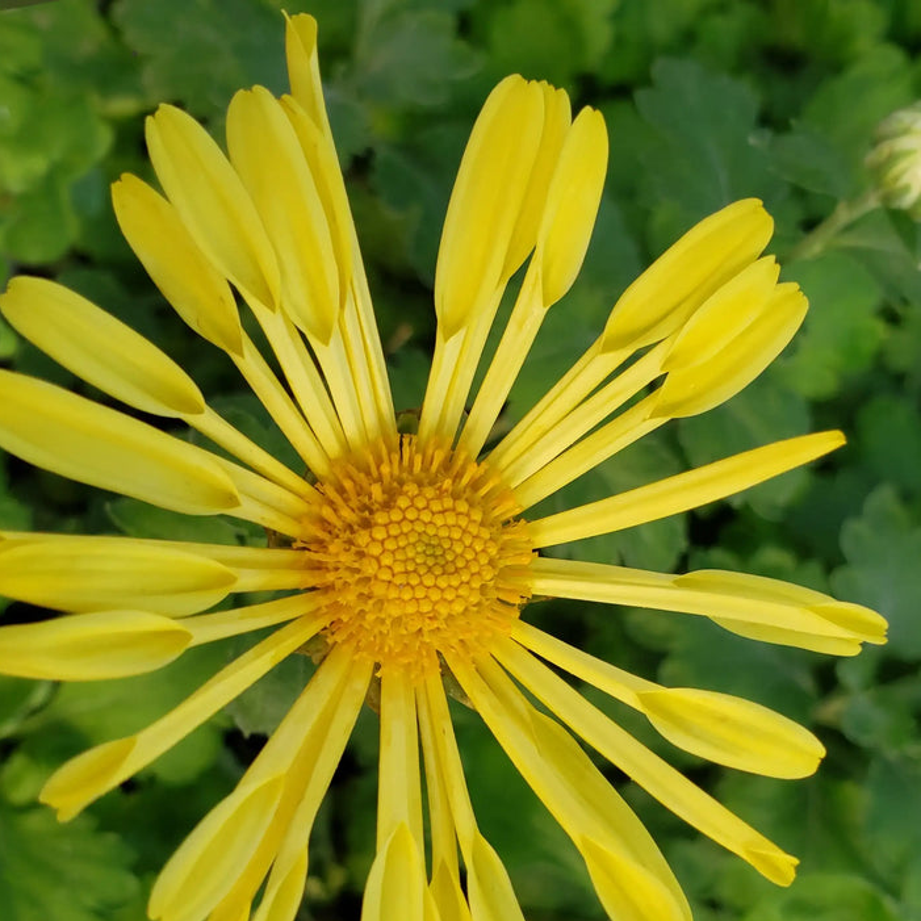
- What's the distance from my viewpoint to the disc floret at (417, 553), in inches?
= 5.4
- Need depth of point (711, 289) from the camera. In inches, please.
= 5.2
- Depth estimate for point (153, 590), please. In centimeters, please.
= 12.1
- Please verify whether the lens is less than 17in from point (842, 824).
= Yes
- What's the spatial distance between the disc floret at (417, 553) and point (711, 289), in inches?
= 1.2
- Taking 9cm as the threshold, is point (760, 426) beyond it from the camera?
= Yes
